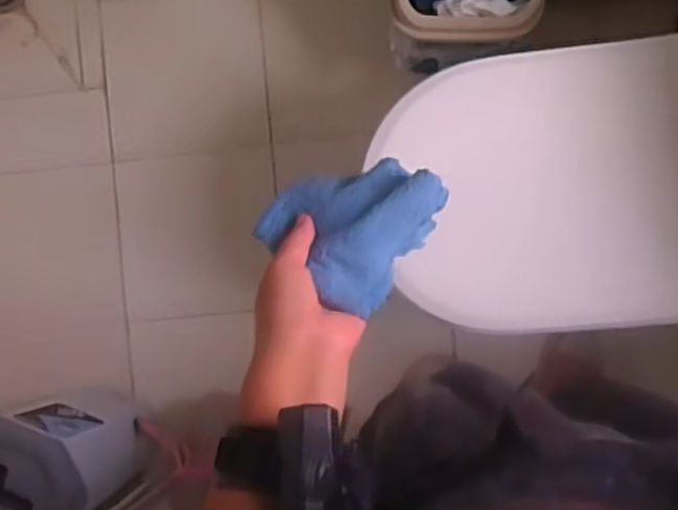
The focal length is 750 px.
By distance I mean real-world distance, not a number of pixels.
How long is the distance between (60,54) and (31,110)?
0.387 feet

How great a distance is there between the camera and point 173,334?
4.644 feet

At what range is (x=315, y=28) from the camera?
55.10 inches

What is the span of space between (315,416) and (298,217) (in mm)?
189

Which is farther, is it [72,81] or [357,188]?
[72,81]

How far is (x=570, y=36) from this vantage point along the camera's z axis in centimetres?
142.2

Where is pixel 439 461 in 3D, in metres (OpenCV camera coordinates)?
(0.071, 0.145, 0.526)

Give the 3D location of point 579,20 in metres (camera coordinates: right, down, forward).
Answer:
(0.446, -0.434, 1.402)

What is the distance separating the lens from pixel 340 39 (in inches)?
54.58

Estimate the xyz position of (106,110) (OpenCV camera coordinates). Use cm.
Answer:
(-43.7, -27.2, 142.6)

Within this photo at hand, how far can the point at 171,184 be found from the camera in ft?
4.649

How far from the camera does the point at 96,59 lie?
142.6 cm

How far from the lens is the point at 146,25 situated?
4.722 feet

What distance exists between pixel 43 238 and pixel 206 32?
19.28 inches

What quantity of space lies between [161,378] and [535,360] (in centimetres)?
68.7

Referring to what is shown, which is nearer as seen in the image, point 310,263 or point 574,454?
point 574,454

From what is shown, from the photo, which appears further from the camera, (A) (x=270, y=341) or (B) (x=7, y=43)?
(B) (x=7, y=43)

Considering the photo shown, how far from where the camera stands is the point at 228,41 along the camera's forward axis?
142.1 centimetres

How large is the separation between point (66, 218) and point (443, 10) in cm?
77.9

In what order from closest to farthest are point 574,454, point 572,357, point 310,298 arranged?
point 574,454
point 310,298
point 572,357

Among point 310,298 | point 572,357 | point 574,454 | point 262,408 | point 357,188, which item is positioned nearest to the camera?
point 574,454

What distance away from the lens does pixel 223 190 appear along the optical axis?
55.60 inches

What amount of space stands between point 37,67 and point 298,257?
1102 mm
